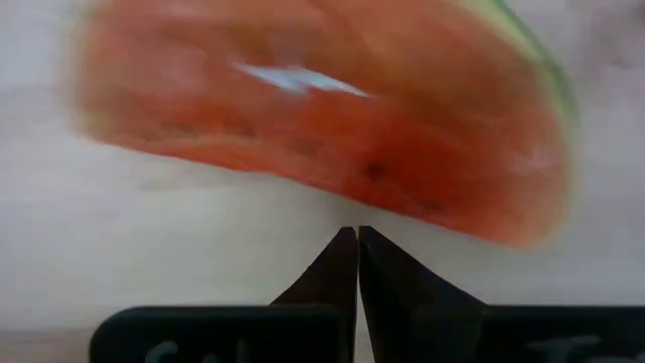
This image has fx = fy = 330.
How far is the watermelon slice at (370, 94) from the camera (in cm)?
11.1
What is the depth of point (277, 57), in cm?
10.7
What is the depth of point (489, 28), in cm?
10.0
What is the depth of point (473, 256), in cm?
11.2
